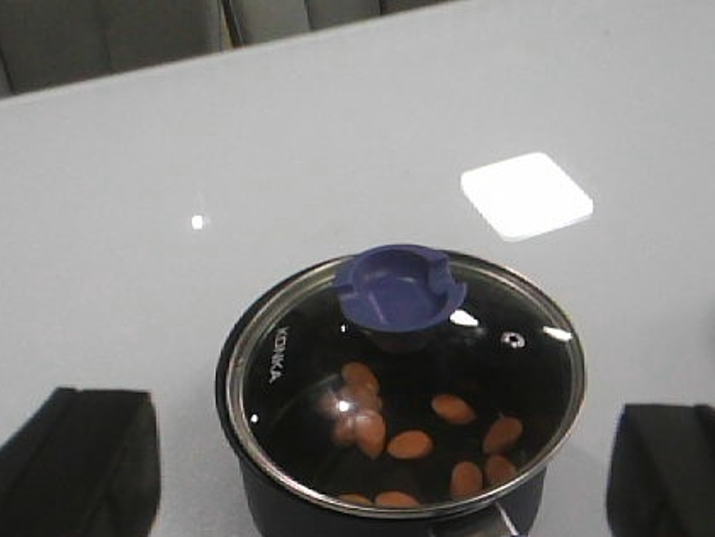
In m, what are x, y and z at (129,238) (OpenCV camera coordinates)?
(-0.170, -0.022, 0.629)

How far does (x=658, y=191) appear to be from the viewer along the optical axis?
650 mm

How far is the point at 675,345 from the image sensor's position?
1.723ft

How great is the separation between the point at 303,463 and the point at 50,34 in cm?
79.8

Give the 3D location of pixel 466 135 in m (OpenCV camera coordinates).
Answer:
(0.095, -0.116, 0.721)

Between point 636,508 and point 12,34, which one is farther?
point 12,34

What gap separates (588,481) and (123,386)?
281 millimetres

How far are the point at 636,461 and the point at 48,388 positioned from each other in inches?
18.83

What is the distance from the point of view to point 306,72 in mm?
815

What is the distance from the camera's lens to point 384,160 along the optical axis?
2.286ft

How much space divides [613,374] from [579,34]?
467 mm

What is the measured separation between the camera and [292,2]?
1086 millimetres

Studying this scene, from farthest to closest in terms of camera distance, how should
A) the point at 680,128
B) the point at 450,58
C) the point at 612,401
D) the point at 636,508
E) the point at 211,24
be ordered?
1. the point at 211,24
2. the point at 450,58
3. the point at 680,128
4. the point at 612,401
5. the point at 636,508

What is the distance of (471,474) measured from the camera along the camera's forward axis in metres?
0.435

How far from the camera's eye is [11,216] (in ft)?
2.150

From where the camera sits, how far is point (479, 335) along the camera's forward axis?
0.408 m

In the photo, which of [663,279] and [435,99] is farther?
[435,99]

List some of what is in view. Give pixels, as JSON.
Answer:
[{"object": "round glass lid", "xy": [399, 376]}]
